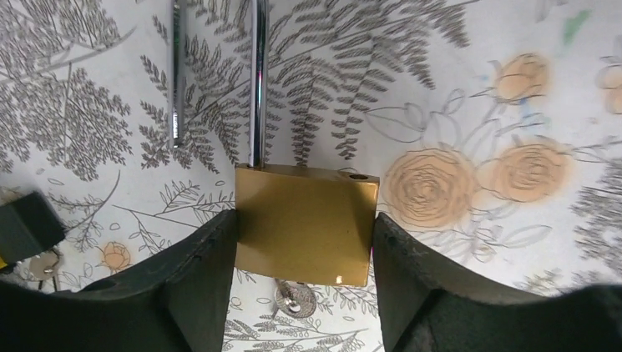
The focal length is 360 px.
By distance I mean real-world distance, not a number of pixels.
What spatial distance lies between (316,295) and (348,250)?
6.1 cm

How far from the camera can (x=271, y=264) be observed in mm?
150

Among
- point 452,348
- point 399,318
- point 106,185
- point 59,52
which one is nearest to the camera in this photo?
point 452,348

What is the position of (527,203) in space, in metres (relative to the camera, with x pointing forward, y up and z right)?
(0.155, -0.012, 0.093)

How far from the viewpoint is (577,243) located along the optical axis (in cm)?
15.8

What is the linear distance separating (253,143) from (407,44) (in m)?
0.074

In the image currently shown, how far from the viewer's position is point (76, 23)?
0.517ft

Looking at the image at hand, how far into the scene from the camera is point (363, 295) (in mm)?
186

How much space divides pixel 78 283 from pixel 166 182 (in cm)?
10.2

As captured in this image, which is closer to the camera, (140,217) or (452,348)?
(452,348)

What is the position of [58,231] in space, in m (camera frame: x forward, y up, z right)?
(0.198, -0.031, -0.141)

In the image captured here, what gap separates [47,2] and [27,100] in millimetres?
51

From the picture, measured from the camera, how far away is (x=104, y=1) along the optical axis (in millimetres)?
152

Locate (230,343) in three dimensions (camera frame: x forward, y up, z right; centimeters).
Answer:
(21.5, -10.0, -4.9)

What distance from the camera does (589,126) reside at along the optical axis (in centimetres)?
14.0

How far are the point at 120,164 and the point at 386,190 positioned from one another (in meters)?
0.133

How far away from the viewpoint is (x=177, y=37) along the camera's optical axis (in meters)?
0.153

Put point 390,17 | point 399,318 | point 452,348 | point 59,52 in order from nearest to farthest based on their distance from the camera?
point 452,348, point 399,318, point 390,17, point 59,52

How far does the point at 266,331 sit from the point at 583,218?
0.168 metres

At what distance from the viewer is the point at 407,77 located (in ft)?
0.472

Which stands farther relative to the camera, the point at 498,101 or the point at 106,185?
the point at 106,185

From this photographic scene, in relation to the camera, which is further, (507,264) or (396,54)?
(507,264)

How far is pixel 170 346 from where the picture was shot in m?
0.074
